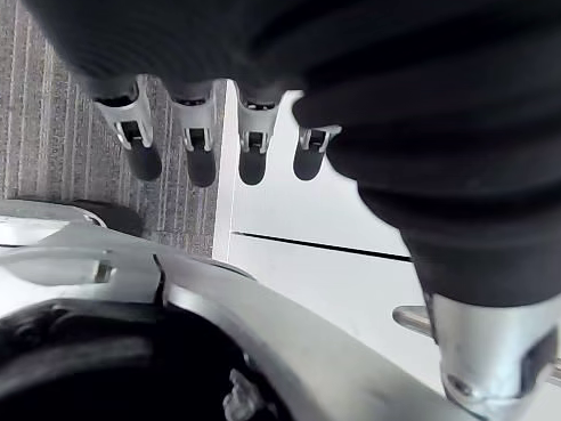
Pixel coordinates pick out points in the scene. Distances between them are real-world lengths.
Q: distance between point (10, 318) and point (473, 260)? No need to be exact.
11 centimetres

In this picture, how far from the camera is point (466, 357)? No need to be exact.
8 centimetres

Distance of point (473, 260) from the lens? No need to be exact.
6 centimetres

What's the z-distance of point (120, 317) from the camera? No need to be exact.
10 centimetres

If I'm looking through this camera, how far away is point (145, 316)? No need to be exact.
10 centimetres

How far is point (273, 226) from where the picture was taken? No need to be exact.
57 centimetres

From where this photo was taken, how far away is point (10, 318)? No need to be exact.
9 centimetres

